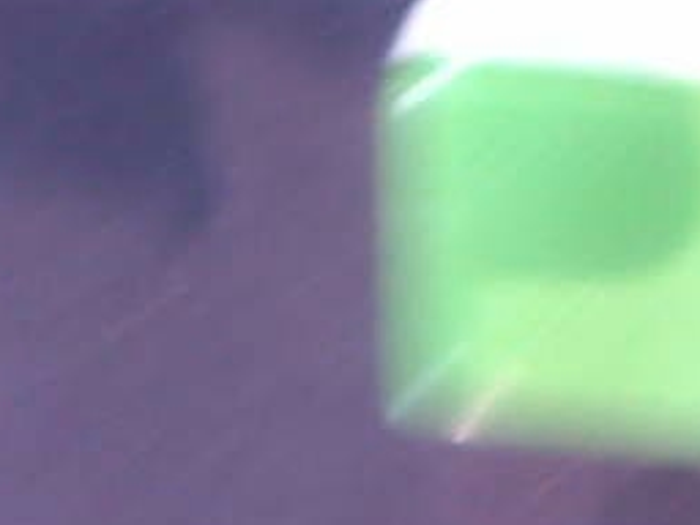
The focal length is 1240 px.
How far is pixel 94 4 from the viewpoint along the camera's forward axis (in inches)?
5.56

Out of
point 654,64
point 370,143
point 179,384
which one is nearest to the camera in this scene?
point 654,64

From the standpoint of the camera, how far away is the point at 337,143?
5.68 inches

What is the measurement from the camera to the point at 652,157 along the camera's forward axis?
3.51 inches

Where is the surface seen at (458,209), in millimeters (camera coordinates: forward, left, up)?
(97, -8, 4)

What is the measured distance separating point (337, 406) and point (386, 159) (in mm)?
38

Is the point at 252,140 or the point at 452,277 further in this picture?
the point at 252,140

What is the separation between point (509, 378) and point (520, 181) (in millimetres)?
19

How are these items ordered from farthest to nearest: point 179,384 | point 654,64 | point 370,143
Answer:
point 179,384, point 370,143, point 654,64

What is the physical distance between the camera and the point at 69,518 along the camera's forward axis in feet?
0.611

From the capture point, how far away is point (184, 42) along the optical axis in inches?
5.57

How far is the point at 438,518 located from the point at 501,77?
9.6 centimetres

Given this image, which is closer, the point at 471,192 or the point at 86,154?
the point at 471,192

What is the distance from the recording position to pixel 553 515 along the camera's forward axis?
167 millimetres

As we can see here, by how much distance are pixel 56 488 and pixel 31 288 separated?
0.110 feet

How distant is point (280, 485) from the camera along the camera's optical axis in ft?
0.573

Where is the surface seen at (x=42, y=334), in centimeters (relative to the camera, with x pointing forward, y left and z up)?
(16.9, 3.8, -0.9)

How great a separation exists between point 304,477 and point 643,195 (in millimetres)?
93

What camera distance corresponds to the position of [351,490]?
0.566 feet

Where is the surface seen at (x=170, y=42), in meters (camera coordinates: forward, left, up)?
(0.142, 0.020, 0.024)

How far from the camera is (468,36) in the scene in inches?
3.53
